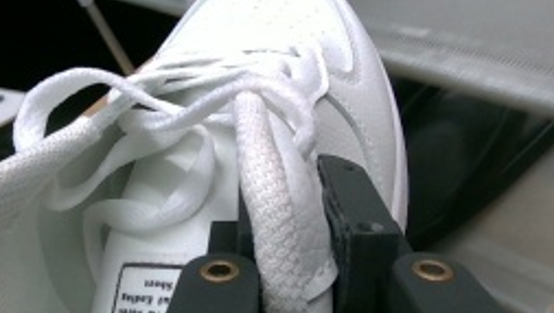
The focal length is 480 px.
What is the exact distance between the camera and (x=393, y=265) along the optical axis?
2.94 inches

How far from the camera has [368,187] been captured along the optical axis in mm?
94

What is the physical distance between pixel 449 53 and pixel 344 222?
0.180m

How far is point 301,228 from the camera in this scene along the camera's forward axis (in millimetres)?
85

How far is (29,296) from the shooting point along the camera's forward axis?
99 millimetres

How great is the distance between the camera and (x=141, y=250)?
128 millimetres

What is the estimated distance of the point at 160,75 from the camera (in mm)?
143

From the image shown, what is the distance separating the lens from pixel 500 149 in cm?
36.8

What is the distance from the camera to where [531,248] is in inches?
13.98

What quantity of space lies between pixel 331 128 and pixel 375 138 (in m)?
0.024

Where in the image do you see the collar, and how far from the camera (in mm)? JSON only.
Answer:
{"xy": [285, 226], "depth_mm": 82}

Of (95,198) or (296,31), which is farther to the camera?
(296,31)

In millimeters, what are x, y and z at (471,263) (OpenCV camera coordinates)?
(145, 80, 358)

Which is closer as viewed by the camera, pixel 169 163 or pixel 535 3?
pixel 169 163

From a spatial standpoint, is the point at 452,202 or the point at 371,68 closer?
the point at 371,68

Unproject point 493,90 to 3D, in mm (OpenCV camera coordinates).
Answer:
(94, -29, 211)

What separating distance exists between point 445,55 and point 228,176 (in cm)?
14.8

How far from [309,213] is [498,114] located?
14.96 inches
